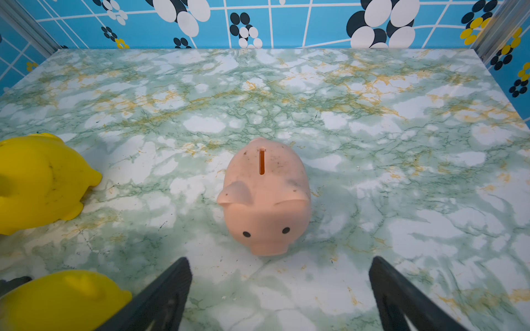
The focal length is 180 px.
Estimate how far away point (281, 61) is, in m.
0.443
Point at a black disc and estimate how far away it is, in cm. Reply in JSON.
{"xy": [356, 22], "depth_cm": 42.5}
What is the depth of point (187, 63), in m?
0.465
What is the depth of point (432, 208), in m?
0.250
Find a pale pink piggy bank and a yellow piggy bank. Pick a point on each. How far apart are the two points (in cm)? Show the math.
Pale pink piggy bank: at (264, 199), depth ≈ 16.4 cm
Yellow piggy bank: at (70, 300), depth ≈ 16.0 cm
Gap in the image plane ≈ 18.6 cm
Depth gap = 16.4 - 16.0 = 0.4 cm
Straight-line distance = √(gap in the image plane² + depth gap²) = √(18.6² + 0.4²) = 18.6 cm
